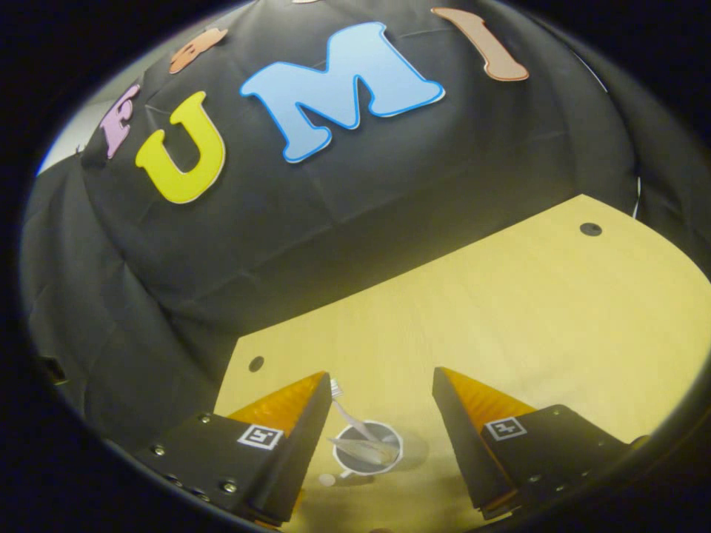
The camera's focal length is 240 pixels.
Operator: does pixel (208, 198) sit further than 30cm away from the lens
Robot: yes
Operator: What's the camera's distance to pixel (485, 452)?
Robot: 5.0cm
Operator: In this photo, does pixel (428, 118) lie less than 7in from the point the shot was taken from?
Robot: no
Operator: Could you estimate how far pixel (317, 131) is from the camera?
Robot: 42.0cm
